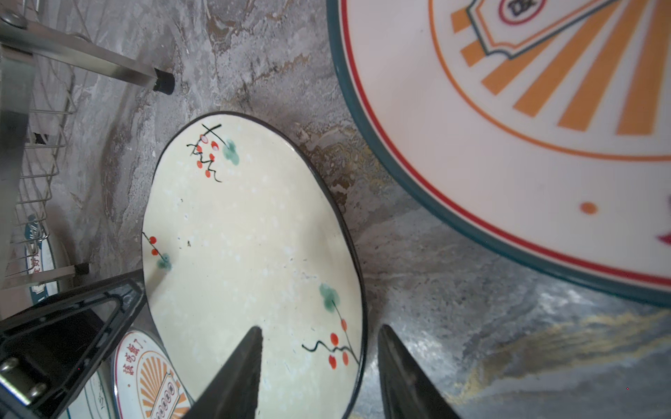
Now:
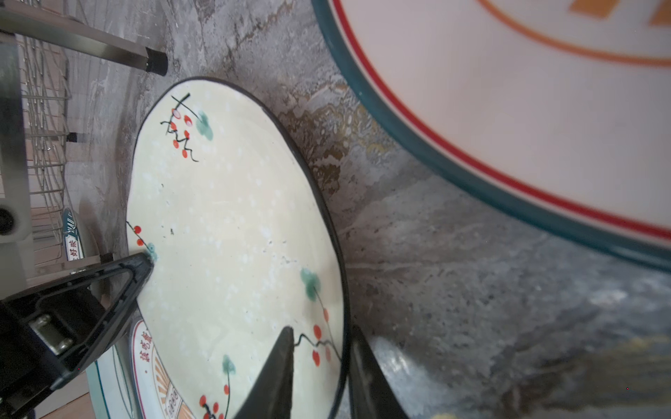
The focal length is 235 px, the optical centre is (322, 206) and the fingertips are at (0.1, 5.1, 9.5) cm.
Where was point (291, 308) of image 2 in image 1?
[308, 318]
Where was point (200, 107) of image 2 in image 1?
[230, 136]
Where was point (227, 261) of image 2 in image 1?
[246, 274]
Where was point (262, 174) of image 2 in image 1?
[286, 200]
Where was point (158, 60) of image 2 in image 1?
[166, 81]
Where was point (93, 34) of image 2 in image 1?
[106, 56]
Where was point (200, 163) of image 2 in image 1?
[223, 184]
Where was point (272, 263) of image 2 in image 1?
[292, 278]
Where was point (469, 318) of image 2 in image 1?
[448, 315]
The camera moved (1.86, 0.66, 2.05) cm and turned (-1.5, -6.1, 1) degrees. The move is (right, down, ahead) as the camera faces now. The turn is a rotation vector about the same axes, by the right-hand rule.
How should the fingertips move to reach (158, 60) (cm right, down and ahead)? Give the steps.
Match in image 1: (166, 81)
Lens distortion: small
With the camera's turn undone = (166, 81) rotated by (1.5, 6.1, -1) degrees = (196, 83)
Shift in x = 196 − 158 = 38 px
Pixels from centre = 196 − 322 = -126 px
Depth = (focal length × move right − pixels from centre × move ahead) / shift = (235 × 1.86 − (-126) × 2.05) / 38 = (437.1 − (-258.3)) / 38 = 695.4 / 38 = 18.3 cm
Right of the camera ≈ -12.8 cm
Down from the camera ≈ -10.6 cm
Offset = (right, down, depth) − fingertips = (-12.8, -10.6, 18.3) − (0.1, 5.1, 9.5) = (-12.9, -15.7, 8.8) cm
If I closed now, would that point be between the fingertips? no
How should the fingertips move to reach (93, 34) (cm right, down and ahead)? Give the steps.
Match in image 1: (106, 56)
Lens distortion: small
With the camera's turn undone = (106, 56) rotated by (1.5, 6.1, -1) degrees = (143, 64)
Shift in x = 143 − 93 = 50 px
Pixels from centre = 143 − 322 = -179 px
Depth = (focal length × move right − pixels from centre × move ahead) / shift = (235 × 1.86 − (-179) × 2.05) / 50 = (437.1 − (-366.95)) / 50 = 804.05 / 50 = 16.1 cm
Right of the camera ≈ -15.7 cm
Down from the camera ≈ -11.1 cm
Offset = (right, down, depth) − fingertips = (-15.7, -11.1, 16.1) − (0.1, 5.1, 9.5) = (-15.8, -16.2, 6.6) cm
If I closed now, would that point be between the fingertips? no
